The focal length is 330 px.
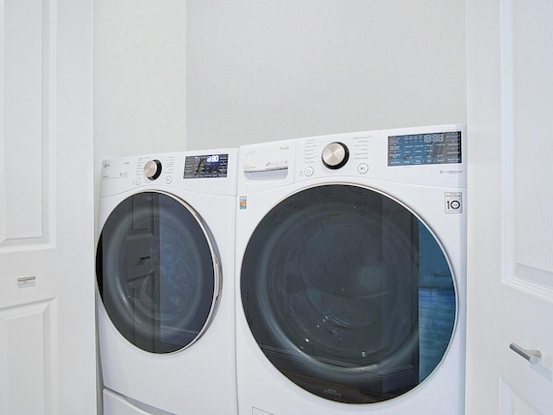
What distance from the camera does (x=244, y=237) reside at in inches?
38.3

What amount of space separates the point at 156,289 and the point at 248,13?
1450 millimetres

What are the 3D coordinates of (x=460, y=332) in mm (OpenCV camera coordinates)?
(405, 274, 736)

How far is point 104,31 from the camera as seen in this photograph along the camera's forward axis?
146 centimetres

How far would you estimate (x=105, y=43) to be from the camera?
4.79ft

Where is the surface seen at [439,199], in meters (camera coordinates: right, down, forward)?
(0.37, -0.02, 0.75)

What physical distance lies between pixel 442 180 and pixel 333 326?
44 centimetres

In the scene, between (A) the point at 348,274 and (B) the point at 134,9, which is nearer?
(A) the point at 348,274

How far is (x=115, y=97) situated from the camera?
150 cm

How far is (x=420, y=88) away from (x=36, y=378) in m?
1.79

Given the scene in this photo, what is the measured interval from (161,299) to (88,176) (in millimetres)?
565

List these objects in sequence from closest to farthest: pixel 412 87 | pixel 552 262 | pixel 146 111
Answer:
pixel 552 262, pixel 412 87, pixel 146 111

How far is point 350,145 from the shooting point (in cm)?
86

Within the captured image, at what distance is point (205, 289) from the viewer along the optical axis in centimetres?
103

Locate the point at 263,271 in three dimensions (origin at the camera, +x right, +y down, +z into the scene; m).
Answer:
(-0.04, 0.18, 0.94)

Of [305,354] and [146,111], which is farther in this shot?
[146,111]

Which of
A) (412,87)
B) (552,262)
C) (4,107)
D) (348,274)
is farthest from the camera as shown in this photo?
(412,87)

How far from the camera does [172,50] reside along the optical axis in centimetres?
185

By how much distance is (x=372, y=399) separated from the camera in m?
0.80

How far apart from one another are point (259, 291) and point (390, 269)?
362 mm

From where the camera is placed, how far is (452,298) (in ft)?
2.43

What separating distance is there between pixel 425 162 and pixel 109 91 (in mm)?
1348

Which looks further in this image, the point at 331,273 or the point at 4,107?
the point at 4,107
